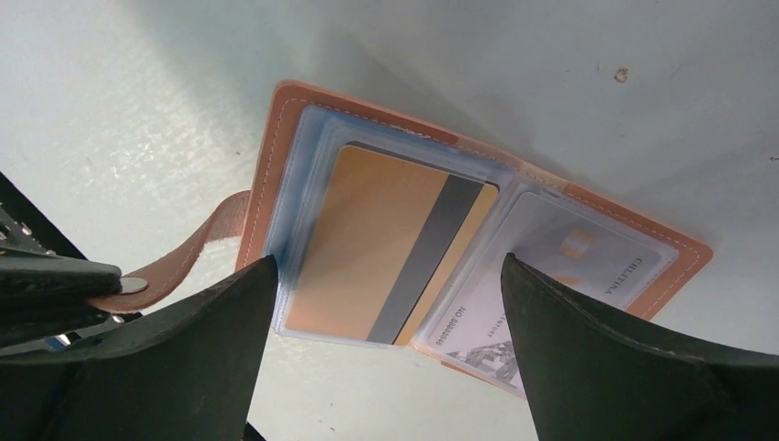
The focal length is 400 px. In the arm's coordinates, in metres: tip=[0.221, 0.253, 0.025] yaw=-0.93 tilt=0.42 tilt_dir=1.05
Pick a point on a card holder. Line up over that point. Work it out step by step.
Card holder: at (393, 207)
Where the gripper would land: (388, 265)
Offset right in the picture ≈ 0.003 m
Offset up in the picture ≈ 0.027 m
Picture right, in the arm's axes = (cos(yaw), sin(yaw)) = (cos(-0.93), sin(-0.93)) = (0.598, -0.802)
Picture up, in the arm's axes = (-sin(yaw), cos(yaw)) = (0.802, 0.598)
Move = offset right × picture right + offset up × picture up = 0.003 × (0.598, -0.802) + 0.027 × (0.802, 0.598) = (0.023, 0.014) m
Target = tip + move = (0.221, 0.253) + (0.023, 0.014) = (0.244, 0.267) m
Length of the move = √(0.023² + 0.014²) = 0.027 m
Lined up before moving (within 0.02 m)? 0.027 ≥ 0.02, so no
